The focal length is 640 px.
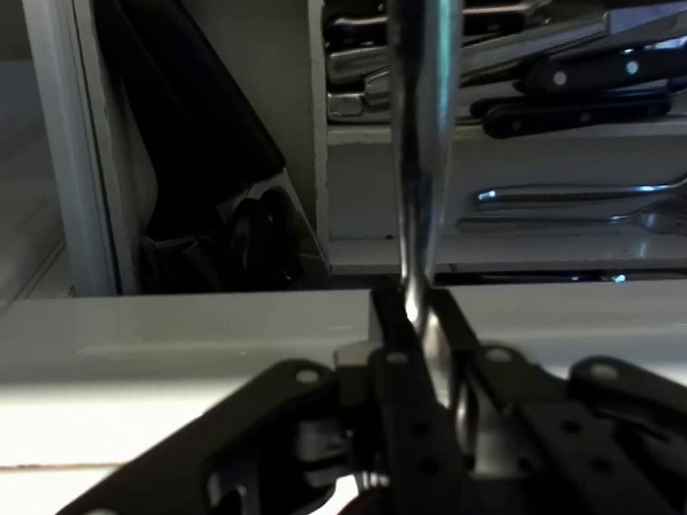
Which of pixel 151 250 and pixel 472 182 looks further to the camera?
pixel 472 182

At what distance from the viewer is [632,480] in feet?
0.293

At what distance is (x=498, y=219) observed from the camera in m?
0.392

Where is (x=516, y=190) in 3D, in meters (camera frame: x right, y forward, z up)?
(0.101, 0.383, 0.039)

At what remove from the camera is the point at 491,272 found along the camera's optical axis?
0.383 metres

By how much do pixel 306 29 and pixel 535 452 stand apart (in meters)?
0.265

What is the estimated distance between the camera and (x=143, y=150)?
1.174 ft

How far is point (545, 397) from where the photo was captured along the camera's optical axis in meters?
0.113

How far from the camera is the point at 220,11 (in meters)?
0.309

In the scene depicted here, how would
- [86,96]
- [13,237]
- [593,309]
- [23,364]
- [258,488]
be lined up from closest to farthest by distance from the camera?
[258,488] < [23,364] < [593,309] < [86,96] < [13,237]

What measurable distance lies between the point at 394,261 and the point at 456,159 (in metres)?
0.068

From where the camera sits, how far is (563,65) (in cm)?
32.0

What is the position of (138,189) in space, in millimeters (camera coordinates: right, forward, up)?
(-117, 354, 39)

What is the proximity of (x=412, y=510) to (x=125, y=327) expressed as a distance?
0.171 meters

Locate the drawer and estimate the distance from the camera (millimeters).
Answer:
(319, 102), 322 millimeters

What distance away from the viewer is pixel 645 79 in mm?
327

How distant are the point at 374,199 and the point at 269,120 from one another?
77 millimetres

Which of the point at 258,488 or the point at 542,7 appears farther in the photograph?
the point at 542,7
